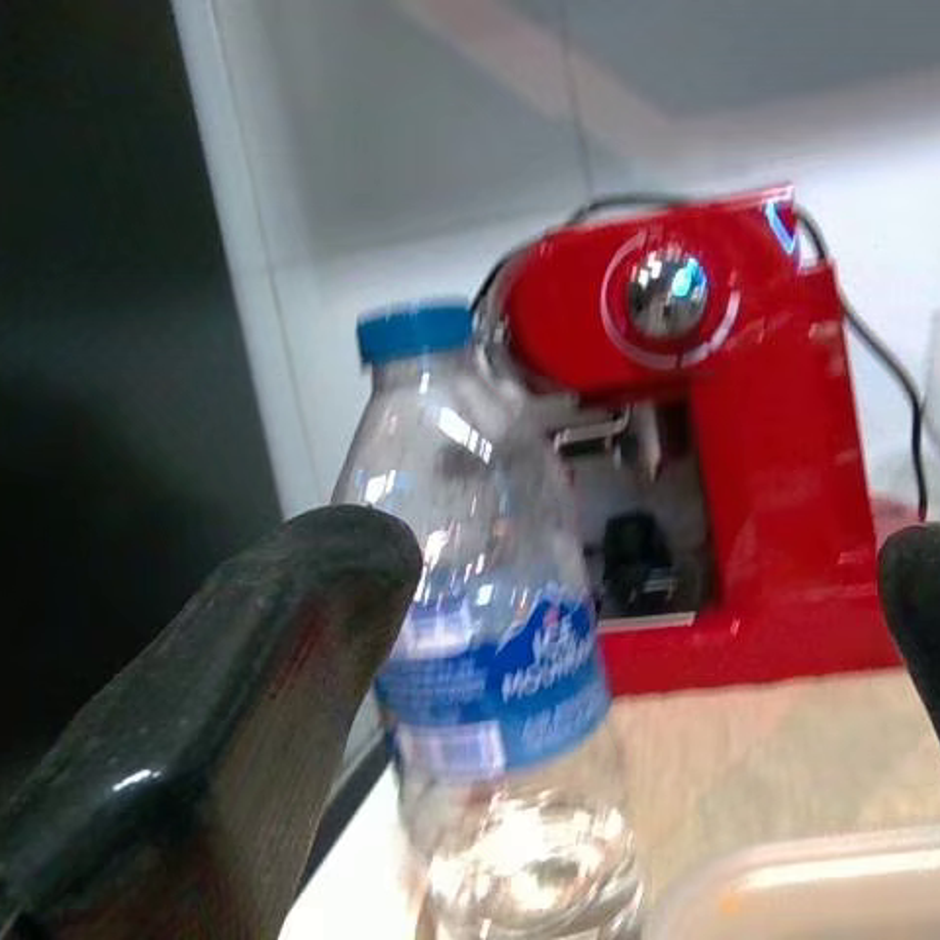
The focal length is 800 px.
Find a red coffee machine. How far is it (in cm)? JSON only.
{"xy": [684, 331], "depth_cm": 43.4}
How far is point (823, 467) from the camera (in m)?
0.447
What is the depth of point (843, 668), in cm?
44.8
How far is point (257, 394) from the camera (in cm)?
63.0
